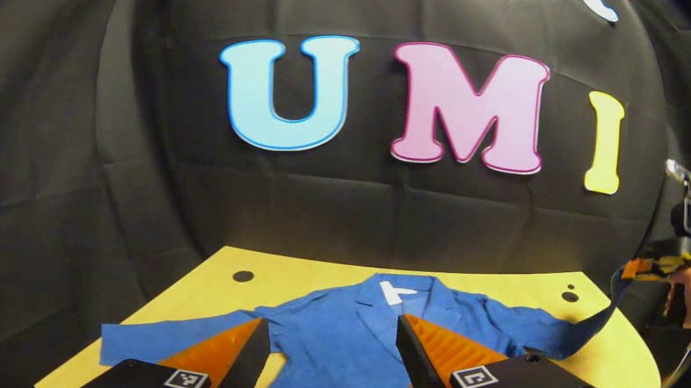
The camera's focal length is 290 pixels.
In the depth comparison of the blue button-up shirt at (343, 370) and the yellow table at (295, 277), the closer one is the blue button-up shirt.
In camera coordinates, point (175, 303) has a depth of 504 millimeters.
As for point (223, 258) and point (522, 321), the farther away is point (223, 258).
